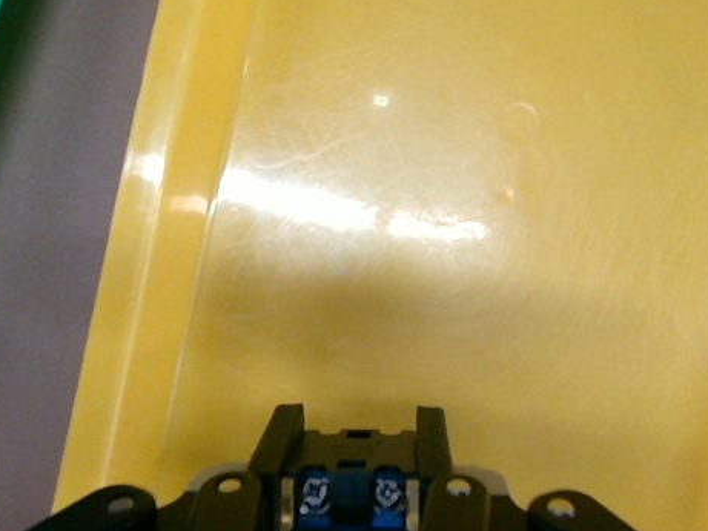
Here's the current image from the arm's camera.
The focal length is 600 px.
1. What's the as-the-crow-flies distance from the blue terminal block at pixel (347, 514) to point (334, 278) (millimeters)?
106mm
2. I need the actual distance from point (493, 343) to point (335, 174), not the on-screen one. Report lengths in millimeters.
88mm
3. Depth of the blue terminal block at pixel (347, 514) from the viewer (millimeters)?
130mm
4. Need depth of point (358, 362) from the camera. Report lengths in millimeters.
225mm
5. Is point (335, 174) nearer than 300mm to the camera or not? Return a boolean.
true
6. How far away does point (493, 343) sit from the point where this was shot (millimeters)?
226mm
